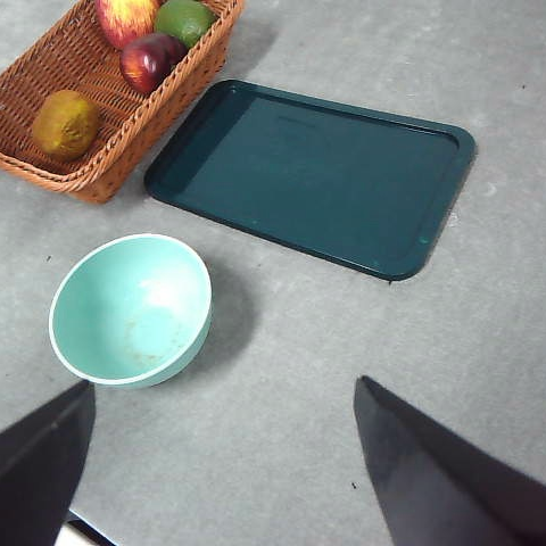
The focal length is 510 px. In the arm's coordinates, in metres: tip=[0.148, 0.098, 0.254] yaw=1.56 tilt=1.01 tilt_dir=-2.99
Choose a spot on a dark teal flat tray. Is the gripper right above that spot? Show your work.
Dark teal flat tray: pixel (312, 171)
Where the gripper would land: (318, 540)
Offset right in the image ≈ 0.025 m
Offset up in the image ≈ 0.290 m
Image right, in the arm's axes = (cos(yaw), sin(yaw)) = (cos(1.56), sin(1.56)) = (0.011, 1.000)
Image up, in the arm's axes = (-sin(yaw), cos(yaw)) = (-1.000, 0.011)
Move = offset right · image right + offset up · image up = 0.025 · (0.011, 1.000) + 0.290 · (-1.000, 0.011) = (-0.290, 0.028) m
New position = tip + move = (0.148, 0.098) + (-0.290, 0.028) = (-0.142, 0.126) m
Length of the move = √((-0.290)² + 0.028²) = 0.291 m
Lined up (within 0.02 m)? 0.291 ≥ 0.02, so no
